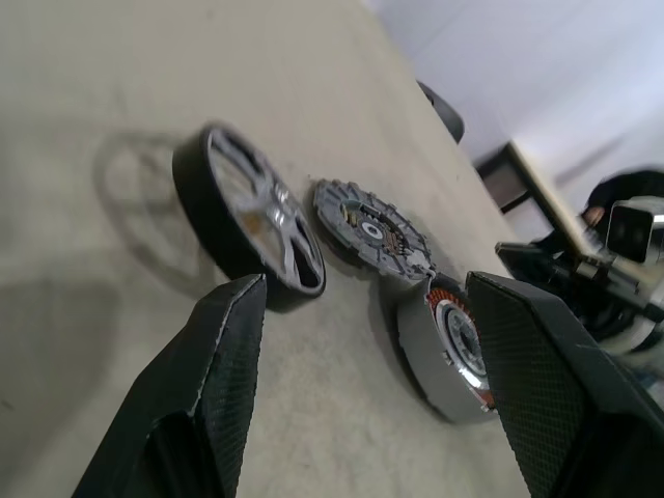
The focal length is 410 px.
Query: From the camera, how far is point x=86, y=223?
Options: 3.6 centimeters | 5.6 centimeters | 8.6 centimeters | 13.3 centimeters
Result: 13.3 centimeters
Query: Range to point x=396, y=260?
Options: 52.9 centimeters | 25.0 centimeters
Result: 25.0 centimeters
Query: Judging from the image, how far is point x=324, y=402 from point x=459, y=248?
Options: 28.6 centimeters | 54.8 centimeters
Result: 28.6 centimeters
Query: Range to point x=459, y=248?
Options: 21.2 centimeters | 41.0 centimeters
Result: 41.0 centimeters
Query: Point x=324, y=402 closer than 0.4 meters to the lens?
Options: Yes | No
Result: Yes
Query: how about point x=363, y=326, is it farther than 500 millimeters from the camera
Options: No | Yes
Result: No
